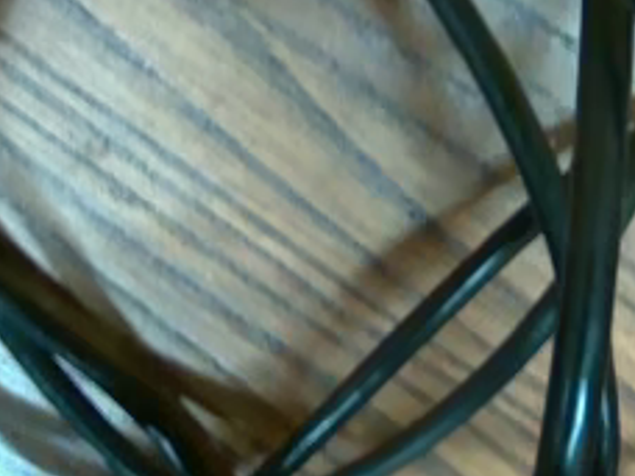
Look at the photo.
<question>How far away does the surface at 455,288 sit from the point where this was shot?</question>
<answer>Looks like 0.143 m.</answer>
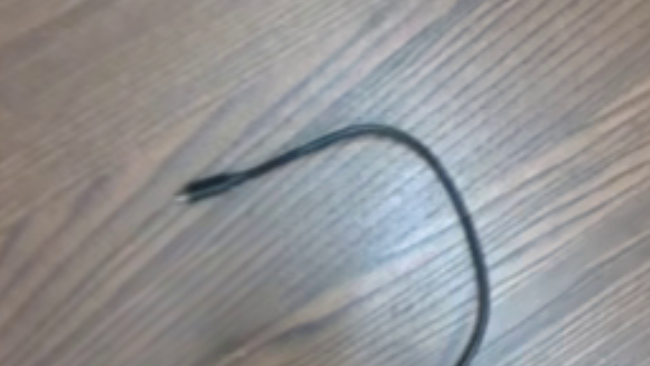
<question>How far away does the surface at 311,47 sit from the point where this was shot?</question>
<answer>Looks like 0.477 m.</answer>
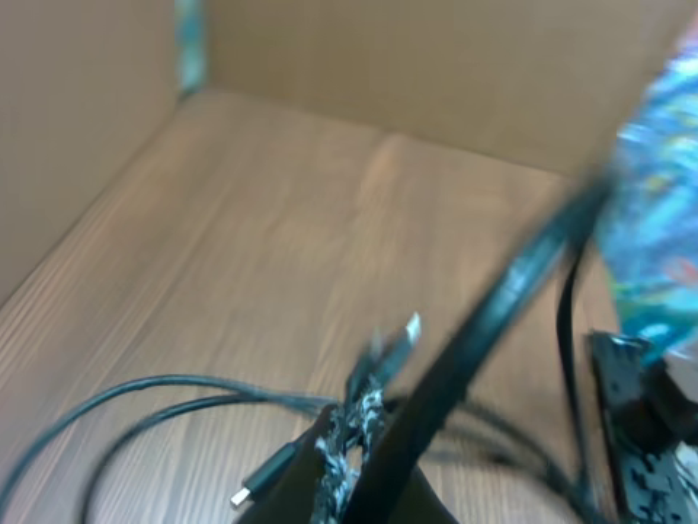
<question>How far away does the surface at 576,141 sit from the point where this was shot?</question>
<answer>Looks like 0.891 m.</answer>
